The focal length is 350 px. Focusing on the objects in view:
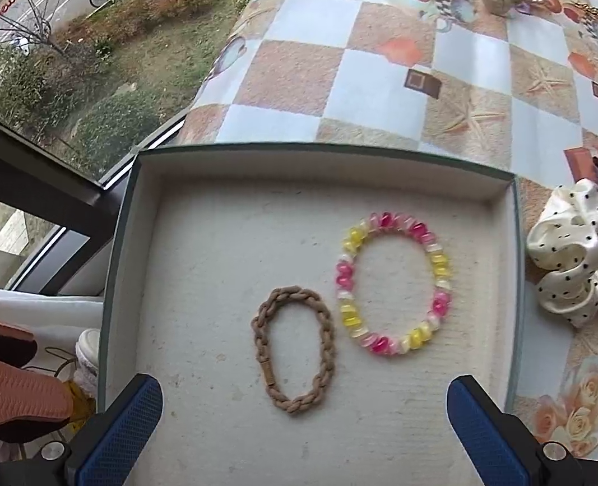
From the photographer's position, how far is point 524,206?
7.22 inches

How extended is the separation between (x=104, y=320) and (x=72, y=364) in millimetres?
645

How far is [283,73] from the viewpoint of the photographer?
0.743ft

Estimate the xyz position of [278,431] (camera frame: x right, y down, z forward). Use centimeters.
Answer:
(-1.1, 10.1, 16.7)

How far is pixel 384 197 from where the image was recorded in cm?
19.2

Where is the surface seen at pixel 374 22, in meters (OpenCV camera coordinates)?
(0.058, -0.177, 0.230)

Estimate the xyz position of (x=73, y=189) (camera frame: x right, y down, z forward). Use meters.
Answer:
(-0.435, -0.114, 0.564)

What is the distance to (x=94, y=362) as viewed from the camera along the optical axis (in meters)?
0.534

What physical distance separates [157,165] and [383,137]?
0.454 feet

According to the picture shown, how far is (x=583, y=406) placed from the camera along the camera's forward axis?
145 mm

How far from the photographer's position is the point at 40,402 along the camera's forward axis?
33.0 cm

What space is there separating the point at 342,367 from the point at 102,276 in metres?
0.819

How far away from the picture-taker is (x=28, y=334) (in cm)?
42.6

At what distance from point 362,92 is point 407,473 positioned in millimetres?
236

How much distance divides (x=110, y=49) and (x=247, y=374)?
2.279 m

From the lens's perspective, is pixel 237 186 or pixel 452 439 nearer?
pixel 452 439

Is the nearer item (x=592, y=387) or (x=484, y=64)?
(x=592, y=387)

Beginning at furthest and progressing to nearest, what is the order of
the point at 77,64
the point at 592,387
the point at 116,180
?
the point at 77,64 > the point at 116,180 > the point at 592,387

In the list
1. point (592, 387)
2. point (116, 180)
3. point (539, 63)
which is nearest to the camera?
point (592, 387)

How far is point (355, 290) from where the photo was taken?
18.2 centimetres

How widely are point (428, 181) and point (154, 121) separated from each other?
4.872 ft

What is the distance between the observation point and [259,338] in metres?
0.176

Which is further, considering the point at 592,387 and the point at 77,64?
the point at 77,64
